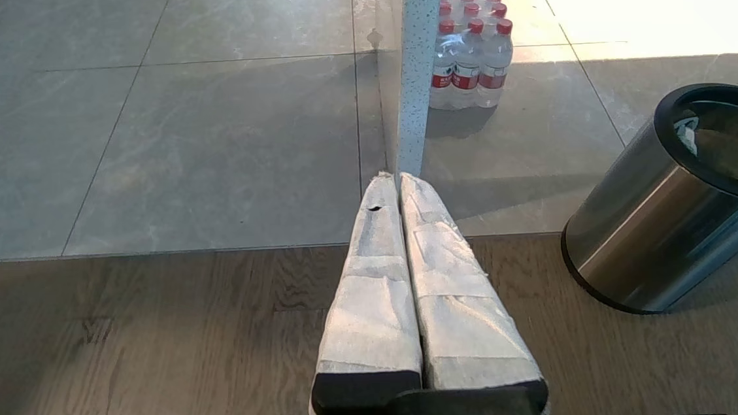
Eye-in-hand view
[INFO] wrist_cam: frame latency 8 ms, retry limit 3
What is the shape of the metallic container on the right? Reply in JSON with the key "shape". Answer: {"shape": "cylinder"}
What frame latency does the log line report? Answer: 8 ms
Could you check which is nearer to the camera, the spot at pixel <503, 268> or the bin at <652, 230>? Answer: the bin at <652, 230>
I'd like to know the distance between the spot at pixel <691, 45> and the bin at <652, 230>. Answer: ~88.4 centimeters
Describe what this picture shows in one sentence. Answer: A gripper with two long, white-wrapped fingers points toward the edge of an upright panel on a floor of grey tiles and brown wood, with red-capped bottles and a shiny bin nearby.
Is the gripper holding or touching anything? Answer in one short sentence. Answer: Its fingertips are right by the edge of an upright panel, but it isn't clear whether they touch it.
